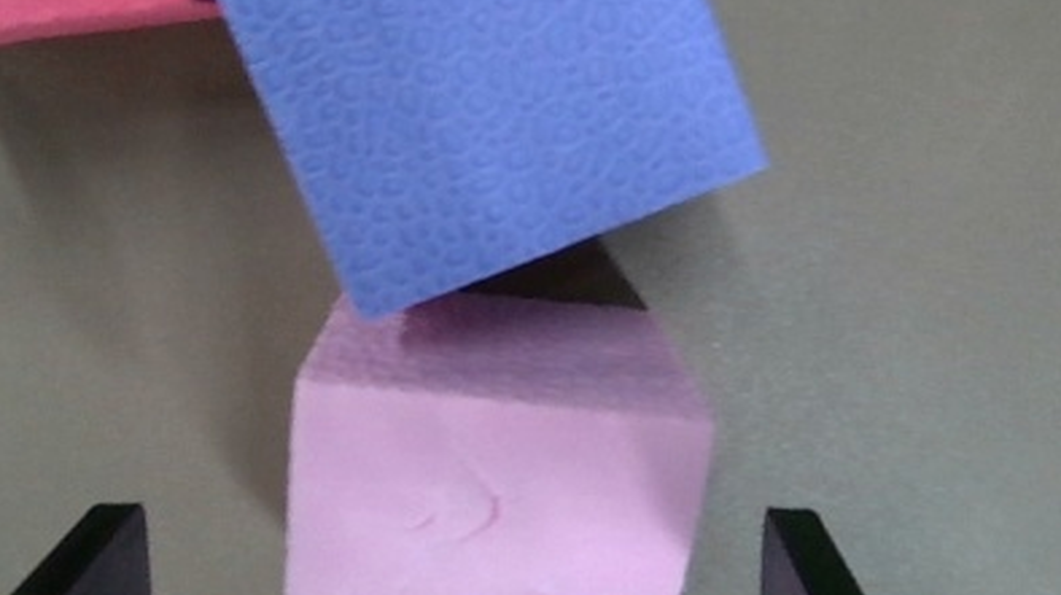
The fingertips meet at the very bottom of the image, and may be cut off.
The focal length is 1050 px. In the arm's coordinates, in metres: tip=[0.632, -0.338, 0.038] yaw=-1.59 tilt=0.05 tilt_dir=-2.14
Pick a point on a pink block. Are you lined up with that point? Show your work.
Pink block: at (488, 569)
Spot straight below the gripper: (454, 567)
Offset right in the picture ≈ 0.005 m
Offset up in the picture ≈ 0.007 m
Picture right, in the arm's axes = (cos(yaw), sin(yaw)) = (cos(-1.59), sin(-1.59)) = (-0.019, -1.000)
Picture up, in the arm's axes = (-sin(yaw), cos(yaw)) = (1.000, -0.019)
Move = offset right × picture right + offset up × picture up = 0.005 × (-0.019, -1.000) + 0.007 × (1.000, -0.019) = (0.007, -0.005) m
Goal = tip + move = (0.632, -0.338) + (0.007, -0.005) = (0.639, -0.343) m
Distance to move = √(0.007² + (-0.005)²) = 0.009 m
Lined up (within 0.02 m)? 0.009 < 0.02, so yes
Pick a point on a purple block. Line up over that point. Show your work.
Purple block: at (472, 71)
Spot straight below the gripper: (454, 567)
Offset right in the picture ≈ 0.004 m
Offset up in the picture ≈ 0.078 m
Picture right, in the arm's axes = (cos(yaw), sin(yaw)) = (cos(-1.59), sin(-1.59)) = (-0.019, -1.000)
Picture up, in the arm's axes = (-sin(yaw), cos(yaw)) = (1.000, -0.019)
Move = offset right × picture right + offset up × picture up = 0.004 × (-0.019, -1.000) + 0.078 × (1.000, -0.019) = (0.078, -0.005) m
Goal = tip + move = (0.632, -0.338) + (0.078, -0.005) = (0.710, -0.343) m
Distance to move = √(0.078² + (-0.005)²) = 0.078 m
Lined up already (within 0.02 m)? 0.078 ≥ 0.02, so no
